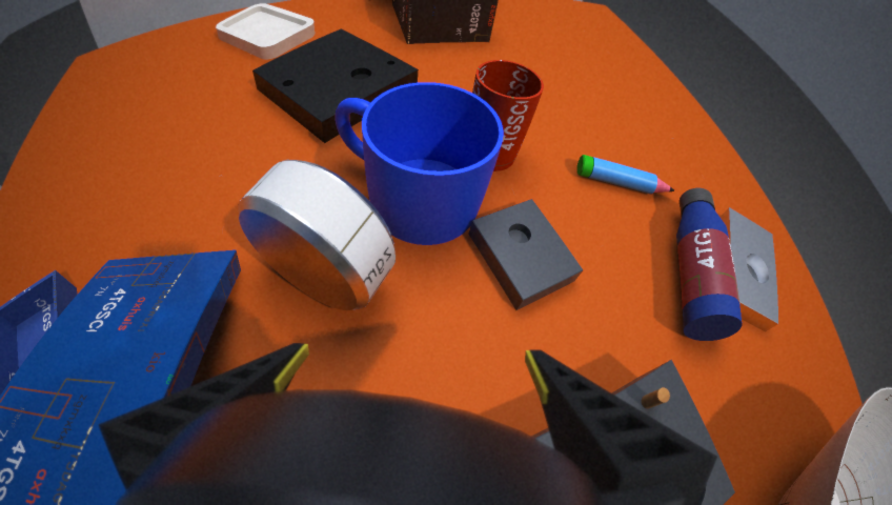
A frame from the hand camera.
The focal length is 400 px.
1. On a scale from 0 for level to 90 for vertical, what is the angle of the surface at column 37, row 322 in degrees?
0
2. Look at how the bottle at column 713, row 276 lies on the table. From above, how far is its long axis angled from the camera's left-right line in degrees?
76
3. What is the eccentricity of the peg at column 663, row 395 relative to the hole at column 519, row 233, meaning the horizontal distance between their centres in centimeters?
12.7
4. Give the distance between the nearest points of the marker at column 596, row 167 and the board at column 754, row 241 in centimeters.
5.7
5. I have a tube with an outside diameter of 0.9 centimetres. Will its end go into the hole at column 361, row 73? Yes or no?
yes
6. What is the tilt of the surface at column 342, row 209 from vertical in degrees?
60
